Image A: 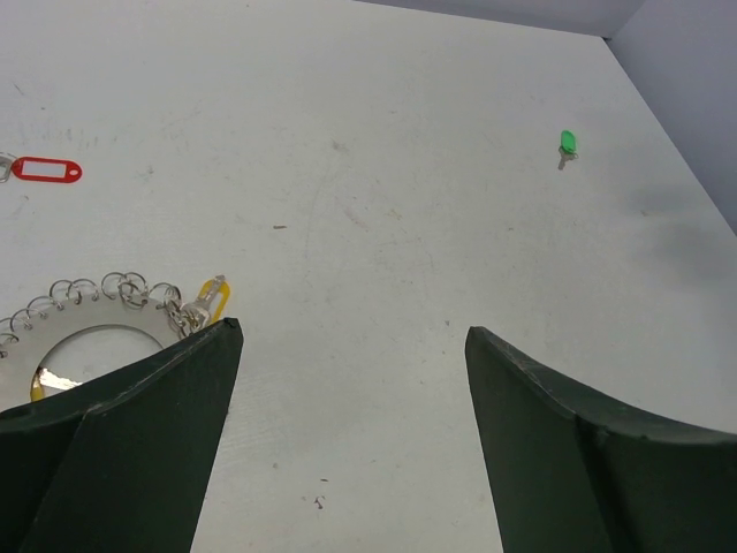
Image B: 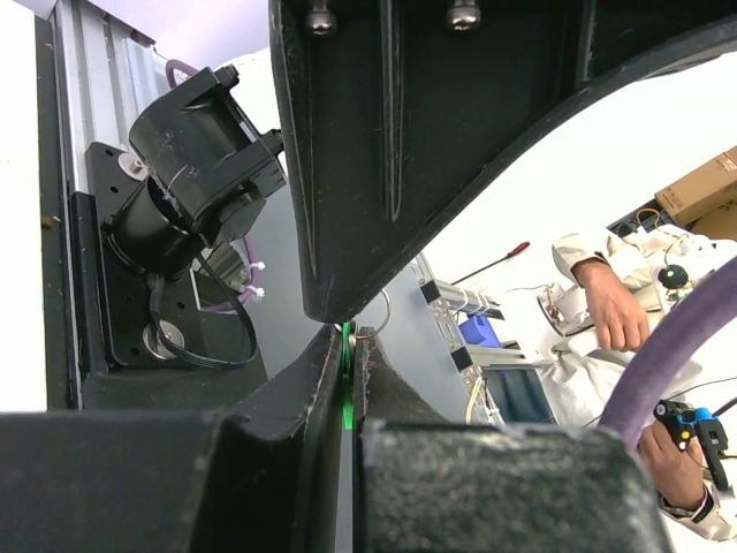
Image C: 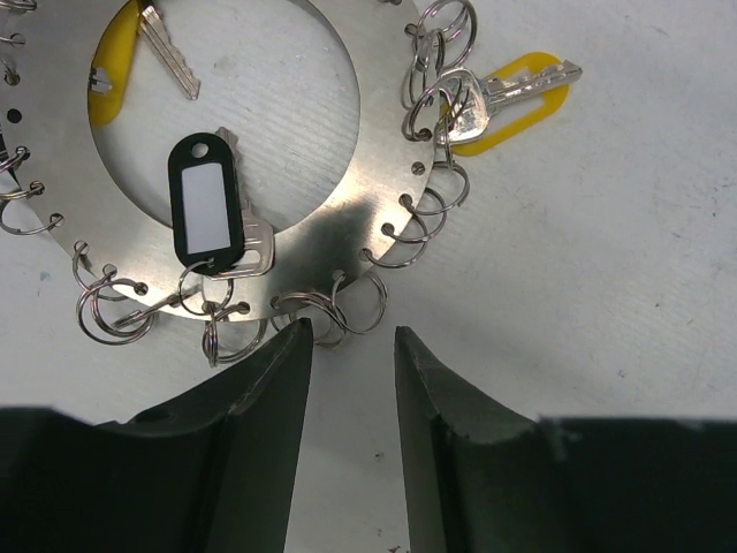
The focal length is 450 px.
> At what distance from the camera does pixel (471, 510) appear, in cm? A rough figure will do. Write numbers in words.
Five centimetres.
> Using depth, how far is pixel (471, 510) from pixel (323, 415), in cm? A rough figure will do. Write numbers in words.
Twelve centimetres.
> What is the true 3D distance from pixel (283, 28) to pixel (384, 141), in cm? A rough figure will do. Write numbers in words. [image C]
Five centimetres.
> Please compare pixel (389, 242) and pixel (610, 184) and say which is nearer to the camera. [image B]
Pixel (389, 242).
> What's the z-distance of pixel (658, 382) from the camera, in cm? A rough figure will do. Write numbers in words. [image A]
Fifty centimetres.
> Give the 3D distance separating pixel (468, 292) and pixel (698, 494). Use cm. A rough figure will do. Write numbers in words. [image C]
Fourteen centimetres.
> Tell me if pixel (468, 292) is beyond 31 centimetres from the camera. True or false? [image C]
False.
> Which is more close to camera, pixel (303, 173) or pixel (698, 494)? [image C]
Pixel (698, 494).
